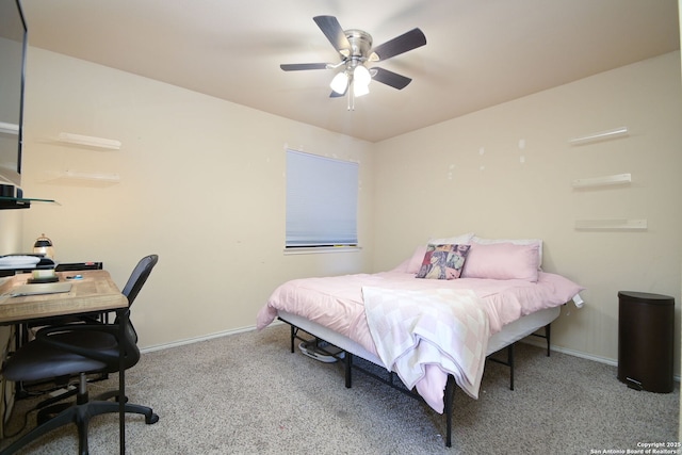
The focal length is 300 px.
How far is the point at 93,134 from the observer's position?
2.52 meters

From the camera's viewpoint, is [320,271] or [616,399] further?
[320,271]

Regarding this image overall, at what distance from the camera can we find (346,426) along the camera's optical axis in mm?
1688

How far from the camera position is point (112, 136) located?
8.54 ft

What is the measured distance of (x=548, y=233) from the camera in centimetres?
288

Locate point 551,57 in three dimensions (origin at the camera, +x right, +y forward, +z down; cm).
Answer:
(162, 235, -132)

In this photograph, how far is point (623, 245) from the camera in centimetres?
248

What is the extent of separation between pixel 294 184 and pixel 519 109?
2553 mm

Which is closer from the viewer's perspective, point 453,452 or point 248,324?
point 453,452

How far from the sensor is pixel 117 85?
2.62m

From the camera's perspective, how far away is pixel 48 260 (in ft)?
5.62

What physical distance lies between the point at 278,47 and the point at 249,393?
2456mm

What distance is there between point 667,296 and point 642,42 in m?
1.82

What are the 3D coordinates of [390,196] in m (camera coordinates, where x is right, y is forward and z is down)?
(0.71, 4.36, -0.44)

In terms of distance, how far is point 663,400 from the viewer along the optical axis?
1962 millimetres

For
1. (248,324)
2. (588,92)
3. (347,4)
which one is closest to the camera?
(347,4)

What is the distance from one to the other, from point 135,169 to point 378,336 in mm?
2533

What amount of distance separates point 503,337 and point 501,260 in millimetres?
961

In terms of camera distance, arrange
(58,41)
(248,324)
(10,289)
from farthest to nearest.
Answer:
(248,324)
(58,41)
(10,289)

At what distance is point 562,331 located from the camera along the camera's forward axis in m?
2.80

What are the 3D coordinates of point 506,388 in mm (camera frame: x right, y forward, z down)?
(1157, 2125, 1123)

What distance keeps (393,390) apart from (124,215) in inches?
103
